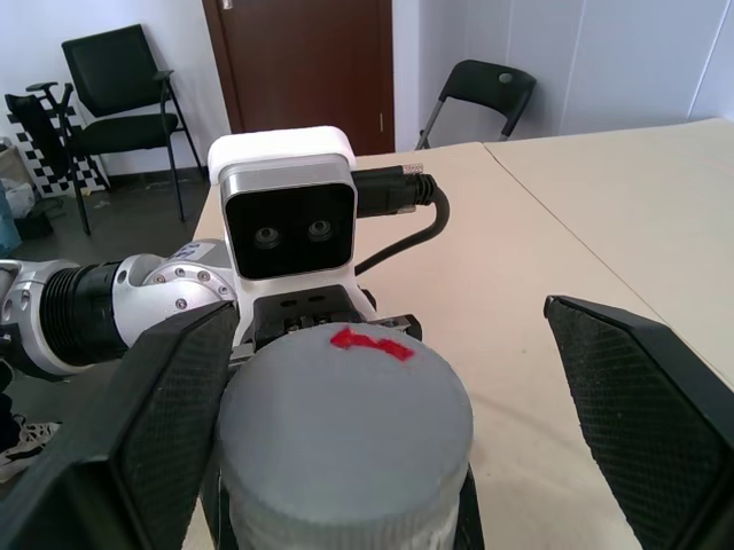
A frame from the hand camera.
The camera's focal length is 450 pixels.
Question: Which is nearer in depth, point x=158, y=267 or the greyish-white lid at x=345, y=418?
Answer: The greyish-white lid at x=345, y=418.

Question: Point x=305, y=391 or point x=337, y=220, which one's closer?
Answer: Point x=305, y=391.

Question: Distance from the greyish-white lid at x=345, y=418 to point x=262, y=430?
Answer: Approximately 15 mm.

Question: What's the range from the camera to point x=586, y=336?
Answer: Approximately 87 mm.

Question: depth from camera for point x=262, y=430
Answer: Approximately 78 mm.

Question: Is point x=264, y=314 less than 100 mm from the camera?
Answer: No.

